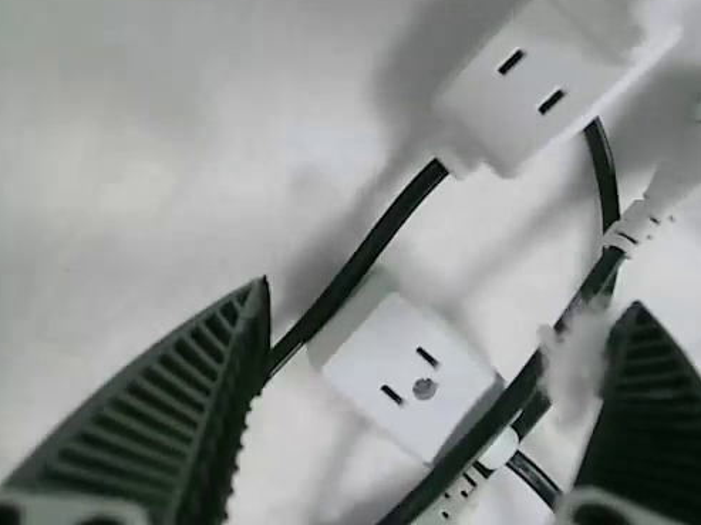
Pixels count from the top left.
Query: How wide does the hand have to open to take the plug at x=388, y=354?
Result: About 0.031 m.
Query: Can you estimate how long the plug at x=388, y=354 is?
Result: About 0.045 m.
